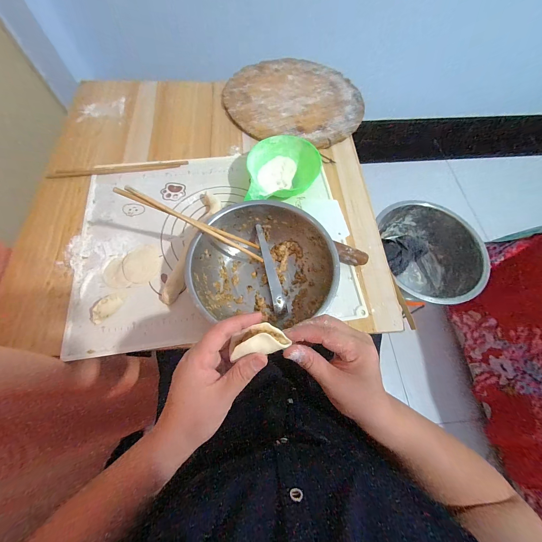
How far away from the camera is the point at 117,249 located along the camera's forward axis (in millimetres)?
452

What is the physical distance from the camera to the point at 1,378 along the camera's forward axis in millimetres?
306

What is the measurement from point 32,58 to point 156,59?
0.390m

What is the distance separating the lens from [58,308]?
407mm

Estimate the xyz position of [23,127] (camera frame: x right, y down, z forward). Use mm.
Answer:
(-773, -448, 759)

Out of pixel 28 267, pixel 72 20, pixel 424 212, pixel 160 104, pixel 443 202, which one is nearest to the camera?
pixel 28 267

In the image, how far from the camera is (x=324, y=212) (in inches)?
20.19

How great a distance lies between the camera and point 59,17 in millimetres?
773

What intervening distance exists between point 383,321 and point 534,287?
55.8 centimetres

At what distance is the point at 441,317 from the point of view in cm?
94.2

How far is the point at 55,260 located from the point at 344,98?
77.0cm

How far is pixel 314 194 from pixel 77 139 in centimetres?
55.3

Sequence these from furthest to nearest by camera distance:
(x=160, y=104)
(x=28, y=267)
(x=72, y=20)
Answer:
(x=72, y=20), (x=160, y=104), (x=28, y=267)

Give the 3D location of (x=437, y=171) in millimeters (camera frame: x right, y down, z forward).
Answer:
(958, -574, 1396)

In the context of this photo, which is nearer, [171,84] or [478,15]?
[478,15]

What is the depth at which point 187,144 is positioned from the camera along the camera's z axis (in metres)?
0.575

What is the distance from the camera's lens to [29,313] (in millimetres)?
402

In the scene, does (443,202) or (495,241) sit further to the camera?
(443,202)

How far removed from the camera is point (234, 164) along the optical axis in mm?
549

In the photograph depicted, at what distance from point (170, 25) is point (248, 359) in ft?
3.977

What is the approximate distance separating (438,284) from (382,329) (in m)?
0.408

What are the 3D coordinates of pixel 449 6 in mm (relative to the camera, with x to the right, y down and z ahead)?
(368, -546, 501)
